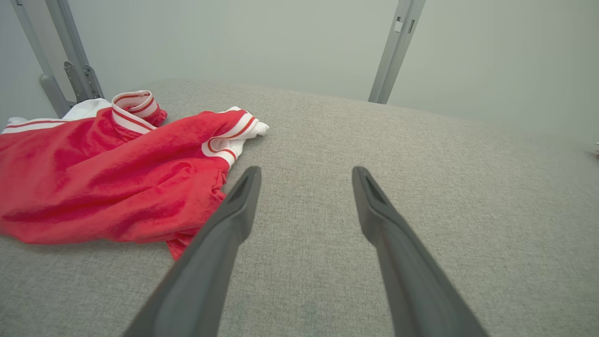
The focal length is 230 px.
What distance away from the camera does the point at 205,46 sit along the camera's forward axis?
2.124 feet

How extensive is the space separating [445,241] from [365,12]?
1.907 ft

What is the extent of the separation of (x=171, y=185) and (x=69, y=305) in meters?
0.097

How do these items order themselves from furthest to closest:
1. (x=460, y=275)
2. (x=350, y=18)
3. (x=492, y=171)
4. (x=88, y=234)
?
(x=350, y=18) > (x=492, y=171) > (x=460, y=275) > (x=88, y=234)

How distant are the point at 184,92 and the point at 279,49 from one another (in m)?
0.365

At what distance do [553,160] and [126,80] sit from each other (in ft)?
3.496

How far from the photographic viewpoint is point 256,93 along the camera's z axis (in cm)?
39.2

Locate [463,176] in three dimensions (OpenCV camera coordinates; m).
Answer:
(0.200, 0.018, 0.275)

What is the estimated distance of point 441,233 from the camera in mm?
210

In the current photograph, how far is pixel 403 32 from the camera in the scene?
594 millimetres

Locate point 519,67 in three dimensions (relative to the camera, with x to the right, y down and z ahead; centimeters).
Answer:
(63.1, -27.2, 62.5)

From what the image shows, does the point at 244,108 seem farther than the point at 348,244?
Yes

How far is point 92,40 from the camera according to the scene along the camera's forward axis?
64.8cm

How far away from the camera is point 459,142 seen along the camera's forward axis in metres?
0.339

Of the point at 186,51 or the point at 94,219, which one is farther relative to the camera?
the point at 186,51

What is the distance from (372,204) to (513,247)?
22.0 centimetres

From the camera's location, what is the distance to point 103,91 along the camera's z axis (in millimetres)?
756

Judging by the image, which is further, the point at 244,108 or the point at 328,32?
the point at 328,32

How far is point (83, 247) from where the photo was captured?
0.164 m

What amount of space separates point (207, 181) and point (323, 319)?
0.124 meters

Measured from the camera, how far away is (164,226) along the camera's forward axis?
15.4cm

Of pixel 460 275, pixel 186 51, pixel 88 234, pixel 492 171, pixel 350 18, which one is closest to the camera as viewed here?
pixel 88 234

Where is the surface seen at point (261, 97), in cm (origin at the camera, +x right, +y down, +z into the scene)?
(-6.3, -10.9, 38.4)
